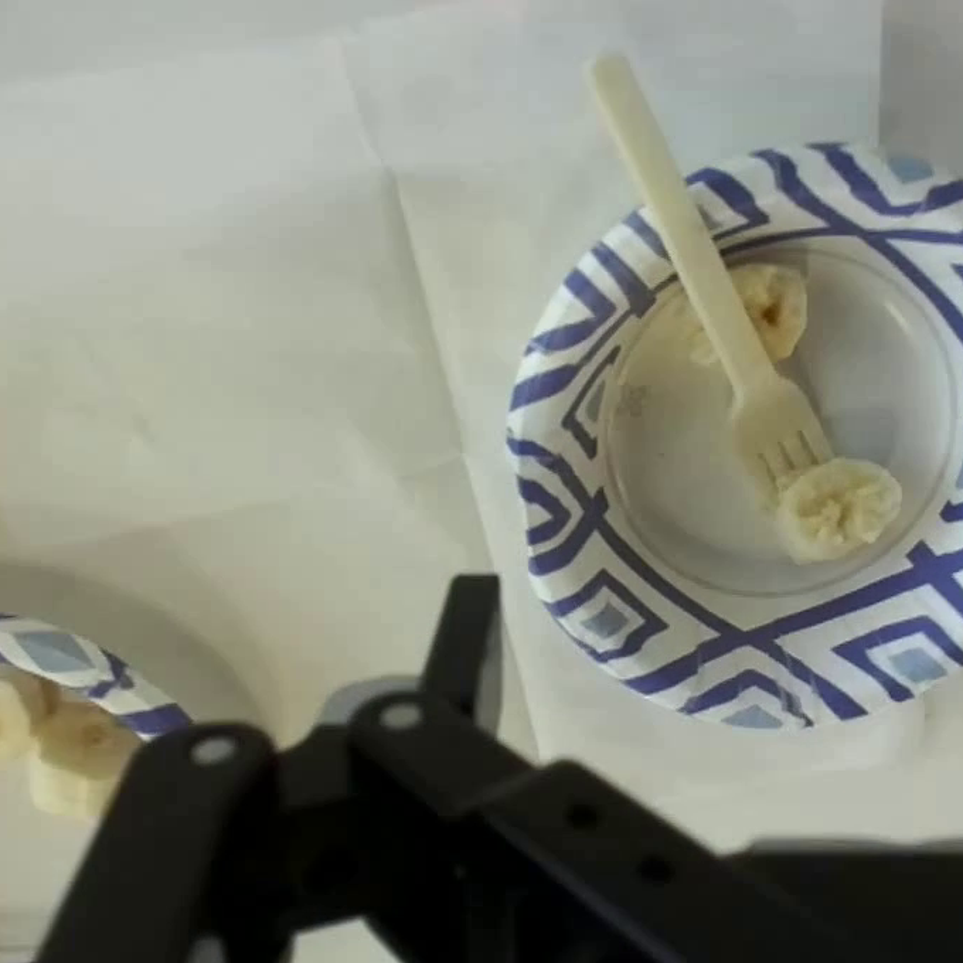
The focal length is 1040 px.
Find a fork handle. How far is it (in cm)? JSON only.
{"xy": [639, 139], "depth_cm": 24.8}
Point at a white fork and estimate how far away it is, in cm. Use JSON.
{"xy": [778, 436], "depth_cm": 29.1}
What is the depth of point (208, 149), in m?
0.257
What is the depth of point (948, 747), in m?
0.337
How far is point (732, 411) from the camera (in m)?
0.286
